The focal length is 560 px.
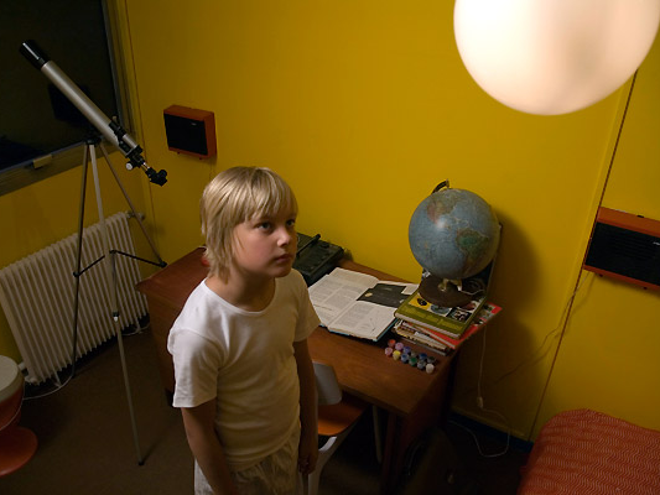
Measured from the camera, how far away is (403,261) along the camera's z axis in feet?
7.93

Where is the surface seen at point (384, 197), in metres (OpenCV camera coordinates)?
(0.23, -0.21, 2.34)

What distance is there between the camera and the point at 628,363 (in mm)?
2106

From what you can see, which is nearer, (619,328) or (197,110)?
(619,328)

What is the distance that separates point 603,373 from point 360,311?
97 centimetres

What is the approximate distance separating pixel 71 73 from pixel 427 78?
1.65m

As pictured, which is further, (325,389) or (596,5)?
(325,389)

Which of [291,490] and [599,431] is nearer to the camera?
[291,490]

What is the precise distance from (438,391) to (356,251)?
70 cm

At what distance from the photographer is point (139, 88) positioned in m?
2.77

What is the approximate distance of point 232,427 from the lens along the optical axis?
4.48 ft

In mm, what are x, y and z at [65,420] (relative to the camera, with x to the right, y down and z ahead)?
(-1235, 805, 2585)

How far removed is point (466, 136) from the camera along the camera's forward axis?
6.72ft

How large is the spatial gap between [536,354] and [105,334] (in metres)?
2.16

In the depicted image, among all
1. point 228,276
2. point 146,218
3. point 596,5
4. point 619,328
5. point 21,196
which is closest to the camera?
point 596,5

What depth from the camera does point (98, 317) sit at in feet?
9.49

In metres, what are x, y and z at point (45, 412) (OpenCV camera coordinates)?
(-1.35, 0.78, 2.62)

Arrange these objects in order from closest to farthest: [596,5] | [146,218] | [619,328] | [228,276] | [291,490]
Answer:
[596,5] < [228,276] < [291,490] < [619,328] < [146,218]

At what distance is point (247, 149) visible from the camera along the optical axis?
2.59m

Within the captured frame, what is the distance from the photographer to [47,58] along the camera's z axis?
6.79 feet

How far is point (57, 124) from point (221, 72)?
81cm

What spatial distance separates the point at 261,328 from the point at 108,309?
193cm

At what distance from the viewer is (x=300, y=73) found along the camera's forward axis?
230 cm
